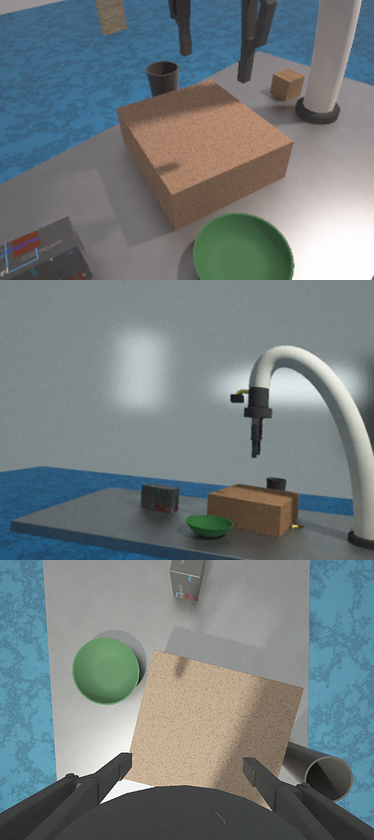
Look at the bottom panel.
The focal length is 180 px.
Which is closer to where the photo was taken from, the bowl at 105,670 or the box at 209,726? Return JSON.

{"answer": "box"}

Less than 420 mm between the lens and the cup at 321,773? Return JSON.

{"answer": true}

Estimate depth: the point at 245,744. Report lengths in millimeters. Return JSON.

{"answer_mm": 277}

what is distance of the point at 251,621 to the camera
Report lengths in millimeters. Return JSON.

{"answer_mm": 347}

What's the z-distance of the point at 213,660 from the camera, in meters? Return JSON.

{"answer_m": 0.351}

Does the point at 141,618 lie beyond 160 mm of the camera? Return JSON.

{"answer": true}

